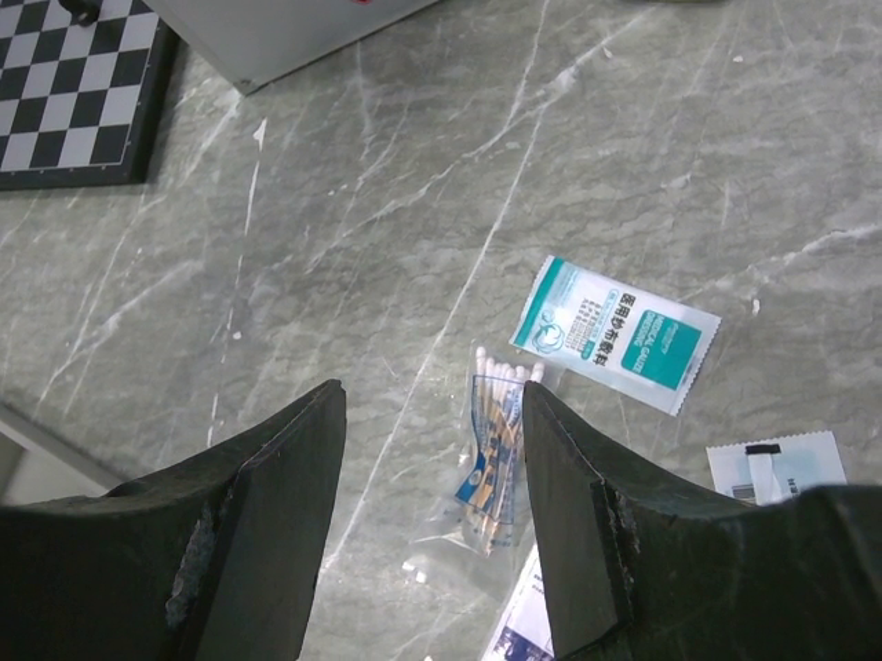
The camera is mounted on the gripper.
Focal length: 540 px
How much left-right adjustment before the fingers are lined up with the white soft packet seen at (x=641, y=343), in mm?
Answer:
109 mm to the right.
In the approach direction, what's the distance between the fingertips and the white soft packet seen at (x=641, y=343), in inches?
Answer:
~4.1 in.
